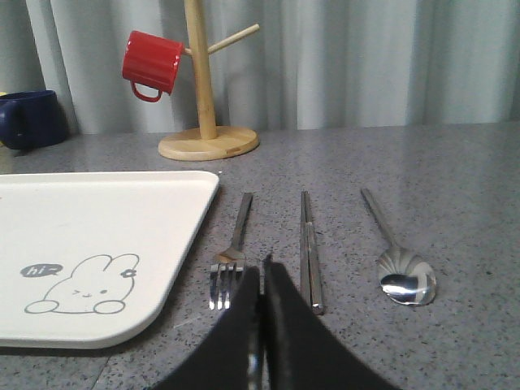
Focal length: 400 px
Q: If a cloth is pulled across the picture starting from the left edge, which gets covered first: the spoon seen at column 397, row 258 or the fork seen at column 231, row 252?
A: the fork
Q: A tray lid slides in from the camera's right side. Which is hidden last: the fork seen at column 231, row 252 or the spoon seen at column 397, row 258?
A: the fork
